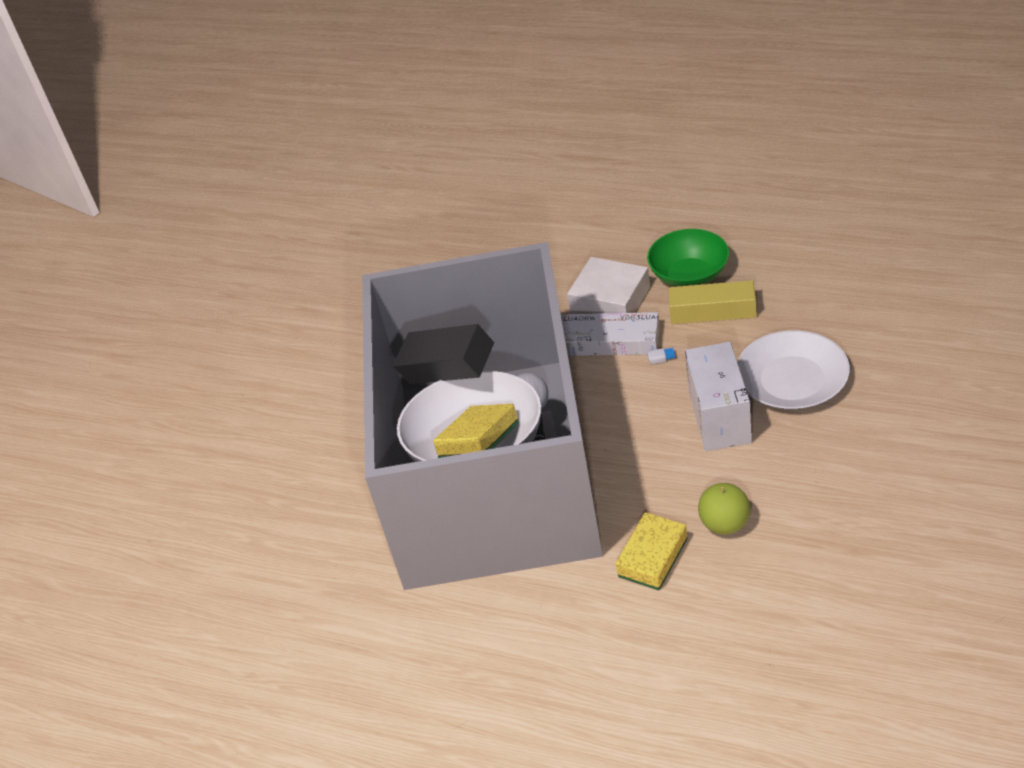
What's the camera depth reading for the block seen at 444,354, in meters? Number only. 1.78
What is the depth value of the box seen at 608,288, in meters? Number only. 2.07
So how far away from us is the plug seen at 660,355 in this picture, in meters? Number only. 1.99
